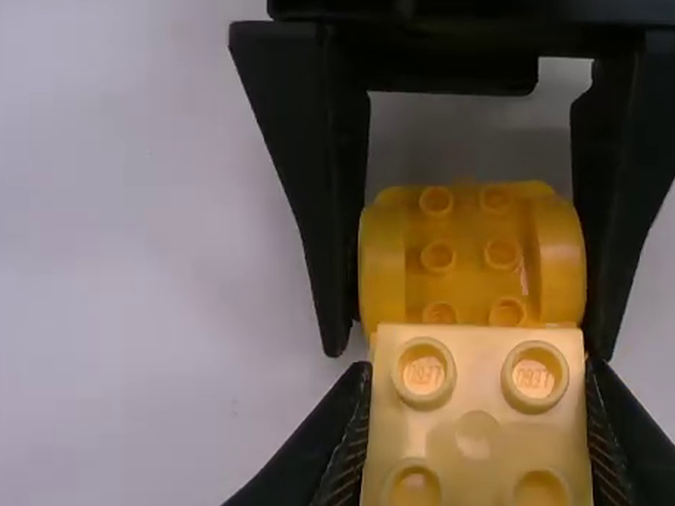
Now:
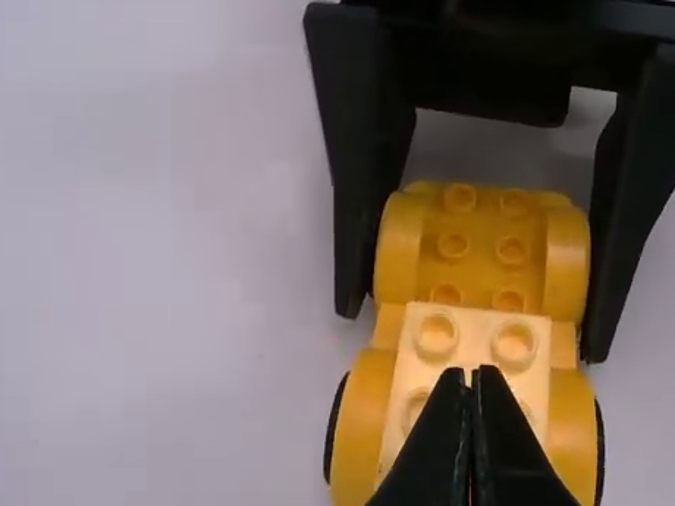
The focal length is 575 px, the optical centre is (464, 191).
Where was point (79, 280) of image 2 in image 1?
[19, 352]
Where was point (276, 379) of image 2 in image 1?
[268, 421]
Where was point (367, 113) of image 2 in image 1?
[324, 132]
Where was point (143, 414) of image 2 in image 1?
[128, 488]
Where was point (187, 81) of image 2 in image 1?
[94, 97]
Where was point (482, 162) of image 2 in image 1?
[442, 146]
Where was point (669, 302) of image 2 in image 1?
[654, 268]
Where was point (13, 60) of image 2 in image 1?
out of view
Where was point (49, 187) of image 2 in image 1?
out of view
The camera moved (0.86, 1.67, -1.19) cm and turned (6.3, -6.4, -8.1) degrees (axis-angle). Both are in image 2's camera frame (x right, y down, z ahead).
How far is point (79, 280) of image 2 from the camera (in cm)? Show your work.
In image 1: (19, 352)
Lens distortion: too large to triangulate
Depth ≈ 17.0 cm
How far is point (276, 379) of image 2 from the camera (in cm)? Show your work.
In image 1: (268, 421)
Lens distortion: small
Without the rotation = (268, 421) rotated by (-6.3, 6.4, 8.1) degrees = (295, 462)
Shift in y = 462 - 379 = 83 px
Pixels from centre = 462 - 191 = 271 px
Depth = (focal length * move down - pixels from centre * move ahead) / shift = (575 * 1.67 - 271 * (-1.19)) / 83 = (960.25 - (-322.49)) / 83 = 1282.74 / 83 = 15.5 cm
